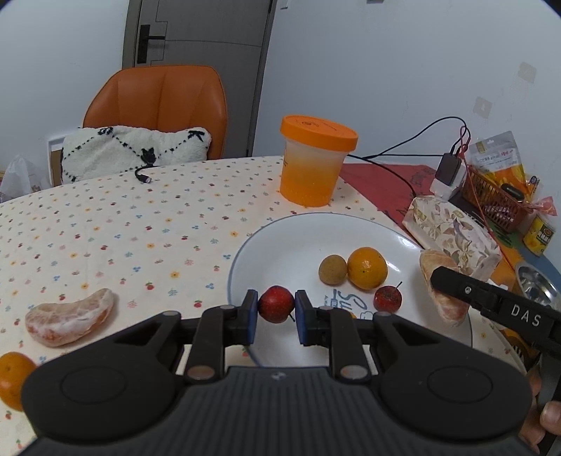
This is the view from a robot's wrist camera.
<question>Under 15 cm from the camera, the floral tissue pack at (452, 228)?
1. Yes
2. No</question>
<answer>2. No</answer>
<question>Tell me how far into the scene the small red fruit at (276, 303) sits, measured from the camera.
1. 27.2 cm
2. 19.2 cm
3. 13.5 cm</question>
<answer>3. 13.5 cm</answer>
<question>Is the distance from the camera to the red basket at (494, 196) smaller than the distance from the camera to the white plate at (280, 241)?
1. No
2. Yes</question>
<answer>1. No</answer>
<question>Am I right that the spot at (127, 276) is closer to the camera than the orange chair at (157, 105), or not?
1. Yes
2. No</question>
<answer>1. Yes</answer>
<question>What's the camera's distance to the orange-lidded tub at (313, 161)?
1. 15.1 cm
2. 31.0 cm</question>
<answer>2. 31.0 cm</answer>
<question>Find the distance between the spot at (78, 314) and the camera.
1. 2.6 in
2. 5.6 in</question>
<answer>2. 5.6 in</answer>
